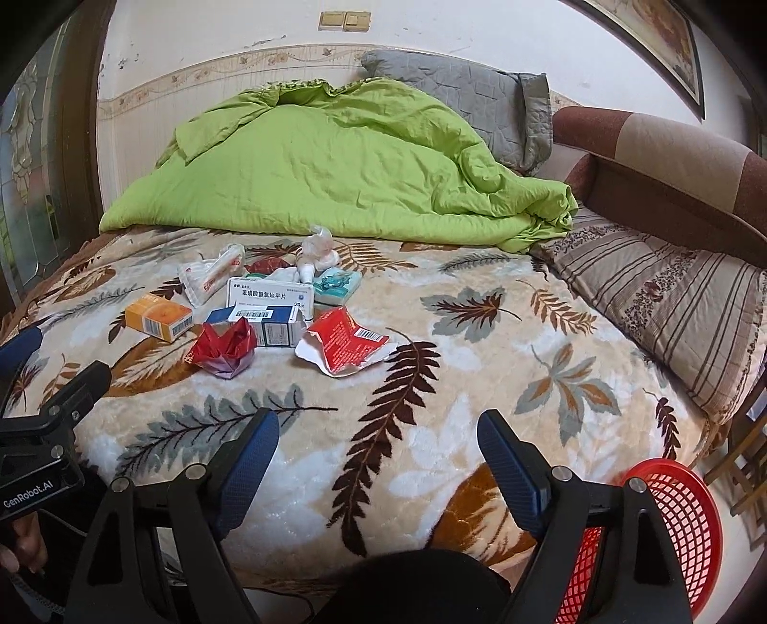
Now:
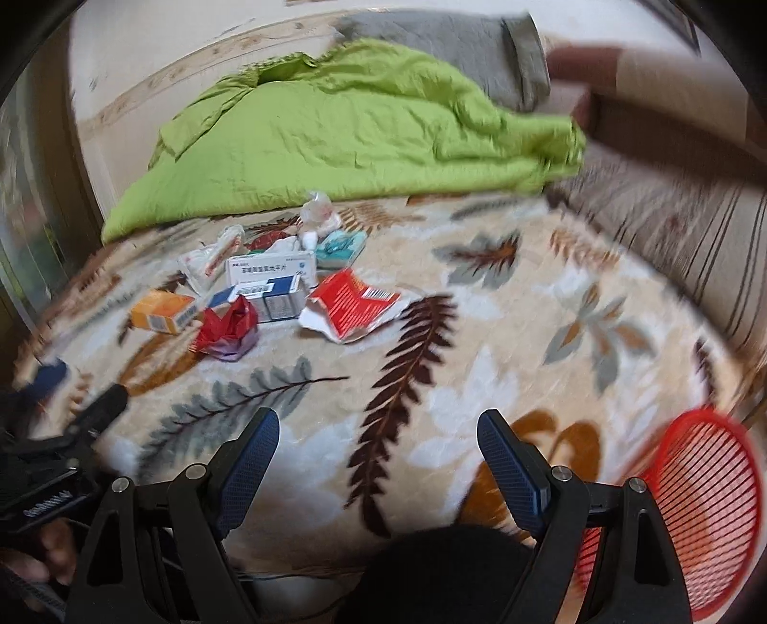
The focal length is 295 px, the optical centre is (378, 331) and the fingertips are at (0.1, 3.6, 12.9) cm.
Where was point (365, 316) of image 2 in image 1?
[356, 354]
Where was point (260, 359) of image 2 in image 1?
[254, 381]
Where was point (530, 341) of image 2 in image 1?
[505, 392]
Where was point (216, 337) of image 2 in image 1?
[215, 353]
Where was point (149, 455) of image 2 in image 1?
[133, 456]
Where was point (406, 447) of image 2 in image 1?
[387, 476]
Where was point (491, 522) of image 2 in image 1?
[460, 548]
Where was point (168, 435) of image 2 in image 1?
[156, 439]
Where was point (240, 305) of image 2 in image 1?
[242, 327]
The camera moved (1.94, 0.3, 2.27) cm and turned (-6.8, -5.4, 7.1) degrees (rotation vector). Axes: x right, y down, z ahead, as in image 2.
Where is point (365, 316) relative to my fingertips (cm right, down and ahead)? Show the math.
In image 1: (356, 354)
Lens distortion: small
Without the rotation = (356, 354) rotated by (6.8, 5.4, -7.1) degrees = (385, 320)
Parallax in x = 385 - 365 = 20 px
Pixels from centre = 385 - 378 = 7 px
Depth = (focal length * move right - pixels from centre * move ahead) / parallax = (295 * 1.94 - 7 * 2.27) / 20 = (572.3 - 15.89) / 20 = 556.41 / 20 = 27.8 cm
Right of the camera = (x - centre x) * depth / focal length = (365 - 378) * 27.8 / 295 = -1.2 cm
Down from the camera = (y - centre y) * depth / focal length = (316 - 331) * 27.8 / 295 = -1.4 cm
From the fingertips = (right, down, depth) - fingertips = (-1.2, -1.4, 27.8) - (0.1, 3.6, 12.9) = (-1.3, -5.0, 14.9) cm
Between the fingers? no
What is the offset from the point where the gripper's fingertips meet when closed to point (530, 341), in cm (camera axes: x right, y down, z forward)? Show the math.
In image 1: (505, 392)
Lens distortion: too large to triangulate
Depth by eye: about 24.9 cm
Right of the camera: about 14.2 cm
Down from the camera: about 0.9 cm
From the fingertips = (right, down, depth) - fingertips = (14.2, 0.9, 24.9) - (0.1, 3.6, 12.9) = (14.1, -2.7, 12.0) cm
Between the fingers? no
